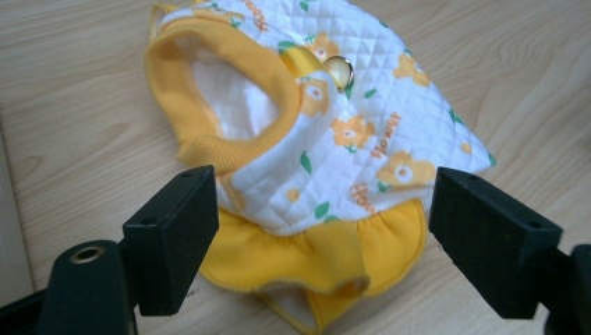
the point at x=491, y=38 depth estimate	25.9cm.
camera proximity the point at x=41, y=282 vs the point at x=166, y=158	The point at x=41, y=282.
the point at x=212, y=189/the point at x=425, y=59 closer to camera	The point at x=212, y=189.
the point at x=403, y=196 range from camera	15.7cm.
